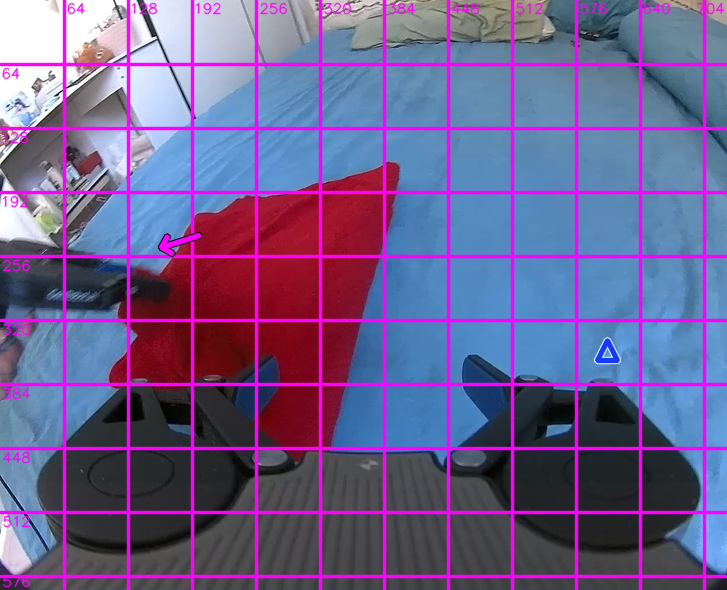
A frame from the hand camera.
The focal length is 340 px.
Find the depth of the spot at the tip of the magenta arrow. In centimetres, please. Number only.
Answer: 41.1
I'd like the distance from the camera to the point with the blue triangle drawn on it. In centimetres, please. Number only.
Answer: 20.1
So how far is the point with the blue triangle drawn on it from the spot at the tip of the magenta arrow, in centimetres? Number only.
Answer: 52.4
